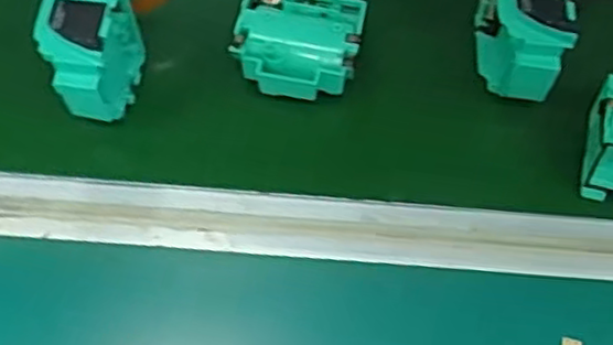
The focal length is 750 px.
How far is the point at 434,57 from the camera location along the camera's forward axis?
1.627 ft

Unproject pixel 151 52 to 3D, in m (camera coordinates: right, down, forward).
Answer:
(-0.100, -0.078, 0.491)

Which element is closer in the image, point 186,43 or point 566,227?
point 566,227

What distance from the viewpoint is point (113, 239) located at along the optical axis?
429 mm

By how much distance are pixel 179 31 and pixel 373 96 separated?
13.7 centimetres

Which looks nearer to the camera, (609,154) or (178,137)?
(609,154)

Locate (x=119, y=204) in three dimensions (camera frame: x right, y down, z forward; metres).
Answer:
(-0.108, 0.018, 0.439)

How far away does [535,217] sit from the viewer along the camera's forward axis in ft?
1.438

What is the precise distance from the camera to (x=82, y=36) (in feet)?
1.326

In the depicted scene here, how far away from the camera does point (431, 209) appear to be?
44.4 cm

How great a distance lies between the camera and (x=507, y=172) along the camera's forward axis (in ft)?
1.515

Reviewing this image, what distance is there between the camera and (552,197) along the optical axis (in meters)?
0.448

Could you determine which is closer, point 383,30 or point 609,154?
point 609,154

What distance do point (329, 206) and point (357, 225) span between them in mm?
20

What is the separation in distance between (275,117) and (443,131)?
0.358 feet

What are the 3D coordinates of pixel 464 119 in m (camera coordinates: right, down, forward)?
(0.103, -0.034, 0.480)

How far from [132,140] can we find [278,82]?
10.1cm

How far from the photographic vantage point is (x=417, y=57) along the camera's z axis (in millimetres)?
496

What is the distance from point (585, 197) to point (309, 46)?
0.621ft

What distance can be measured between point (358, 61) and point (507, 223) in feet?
0.473

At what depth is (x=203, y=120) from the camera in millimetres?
477
